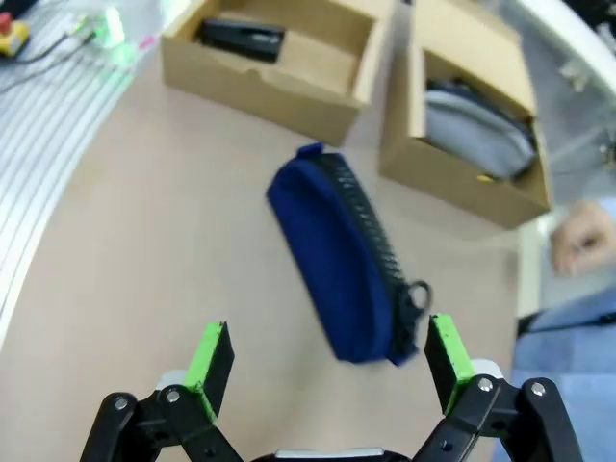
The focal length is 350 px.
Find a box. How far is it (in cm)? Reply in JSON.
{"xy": [318, 87], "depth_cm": 35.4}
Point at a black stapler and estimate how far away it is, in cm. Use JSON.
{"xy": [253, 40], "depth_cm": 42.6}
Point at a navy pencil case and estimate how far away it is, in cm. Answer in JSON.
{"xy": [369, 312], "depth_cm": 29.9}
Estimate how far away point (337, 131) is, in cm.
40.3
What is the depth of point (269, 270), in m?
0.36
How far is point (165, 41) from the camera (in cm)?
32.7
